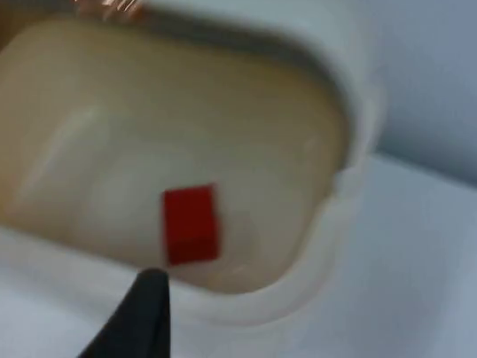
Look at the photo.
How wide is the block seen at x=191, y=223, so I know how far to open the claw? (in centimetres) ~5.0 centimetres
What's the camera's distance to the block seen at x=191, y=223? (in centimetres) ~49.5 centimetres
